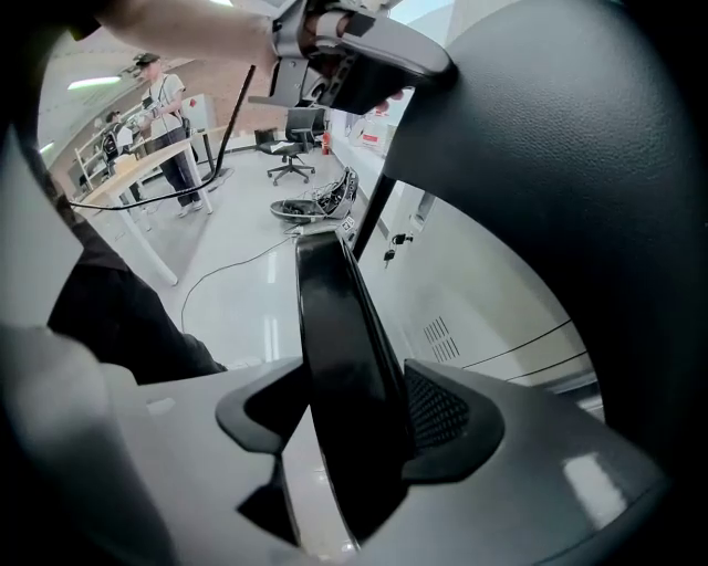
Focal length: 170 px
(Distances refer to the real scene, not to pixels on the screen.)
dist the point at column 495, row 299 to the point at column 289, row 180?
7.4 ft
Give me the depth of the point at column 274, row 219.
4.2 ft
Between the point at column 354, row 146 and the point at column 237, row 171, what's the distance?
5.8 ft
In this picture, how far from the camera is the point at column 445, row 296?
0.8 ft
